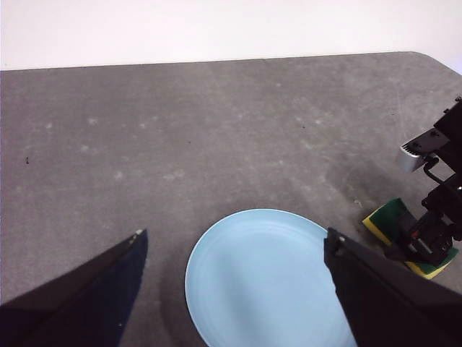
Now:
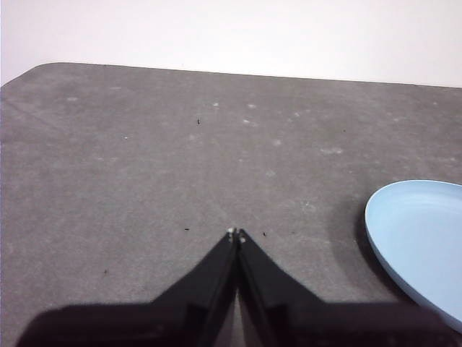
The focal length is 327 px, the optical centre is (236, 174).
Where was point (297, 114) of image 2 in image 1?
[143, 125]
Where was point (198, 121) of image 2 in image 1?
[26, 160]
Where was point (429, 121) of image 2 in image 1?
[269, 113]
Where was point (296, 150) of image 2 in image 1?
[138, 182]
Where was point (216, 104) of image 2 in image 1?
[49, 125]
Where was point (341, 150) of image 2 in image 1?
[183, 172]
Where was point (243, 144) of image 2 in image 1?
[80, 187]
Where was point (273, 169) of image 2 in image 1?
[111, 217]
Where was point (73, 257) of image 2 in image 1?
out of view
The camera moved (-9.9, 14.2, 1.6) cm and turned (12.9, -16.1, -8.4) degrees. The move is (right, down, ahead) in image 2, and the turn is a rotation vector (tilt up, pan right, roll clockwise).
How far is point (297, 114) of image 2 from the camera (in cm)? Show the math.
Match in image 1: (143, 125)
Lens distortion: small
Corrected for the turn = (143, 125) rotated by (-12.9, 16.1, 8.4) degrees = (240, 194)
Shift in y = 194 - 114 = 80 px
Pixels from centre = 194 - 174 = 20 px
Depth = (focal length * move down - pixels from centre * move ahead) / shift = (327 * 14.2 - 20 * 1.6) / 80 = (4643.4 - 32) / 80 = 4611.4 / 80 = 57.6 cm
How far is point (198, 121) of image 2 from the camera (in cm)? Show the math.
Match in image 1: (26, 160)
Lens distortion: small
Corrected for the turn = (26, 160) rotated by (-12.9, 16.1, 8.4) degrees = (136, 211)
Shift in y = 211 - 121 = 90 px
Pixels from centre = 211 - 174 = 37 px
Depth = (focal length * move down - pixels from centre * move ahead) / shift = (327 * 14.2 - 37 * 1.6) / 90 = (4643.4 - 59.2) / 90 = 4584.2 / 90 = 50.9 cm
